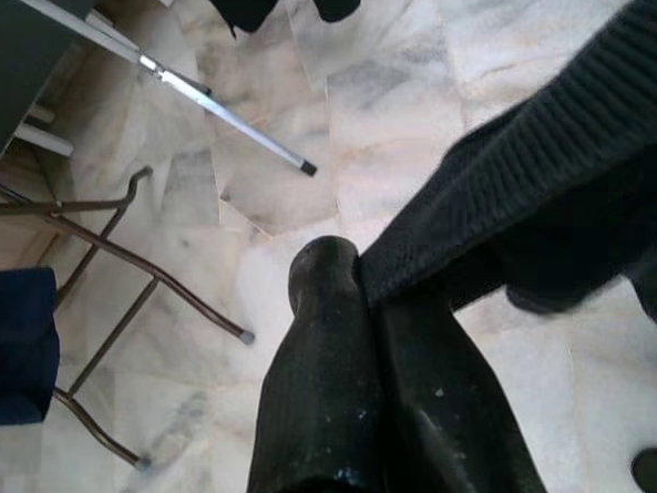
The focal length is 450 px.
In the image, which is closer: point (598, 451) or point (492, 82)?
point (598, 451)

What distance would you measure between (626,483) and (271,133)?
883 mm

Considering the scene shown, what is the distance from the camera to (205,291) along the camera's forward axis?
1014mm

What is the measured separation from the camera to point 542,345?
2.183 feet

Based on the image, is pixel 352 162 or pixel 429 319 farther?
pixel 352 162

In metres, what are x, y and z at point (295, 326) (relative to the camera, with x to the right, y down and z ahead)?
(-0.005, 0.012, 0.069)

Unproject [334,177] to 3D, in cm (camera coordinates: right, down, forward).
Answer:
(1.0, -13.9, 90.7)

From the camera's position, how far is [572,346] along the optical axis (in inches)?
25.39

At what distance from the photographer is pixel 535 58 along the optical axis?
2.473 feet

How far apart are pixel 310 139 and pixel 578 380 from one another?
66.1cm

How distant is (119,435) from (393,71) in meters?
1.025

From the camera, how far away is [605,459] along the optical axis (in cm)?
59.4

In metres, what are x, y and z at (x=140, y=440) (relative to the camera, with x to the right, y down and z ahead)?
(-0.430, 0.442, 1.018)

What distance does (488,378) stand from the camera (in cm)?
6.2

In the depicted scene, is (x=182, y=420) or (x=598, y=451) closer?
(x=598, y=451)

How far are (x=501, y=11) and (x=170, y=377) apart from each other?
1007mm

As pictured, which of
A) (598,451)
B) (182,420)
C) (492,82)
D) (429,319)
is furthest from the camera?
(182,420)

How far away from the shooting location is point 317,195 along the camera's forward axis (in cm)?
91.7

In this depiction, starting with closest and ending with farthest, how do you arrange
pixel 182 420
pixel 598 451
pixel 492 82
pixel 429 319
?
1. pixel 429 319
2. pixel 598 451
3. pixel 492 82
4. pixel 182 420

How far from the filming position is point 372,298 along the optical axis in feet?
0.235

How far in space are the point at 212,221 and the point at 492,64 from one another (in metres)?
0.675

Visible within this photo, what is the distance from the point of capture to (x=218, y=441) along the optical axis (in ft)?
2.975
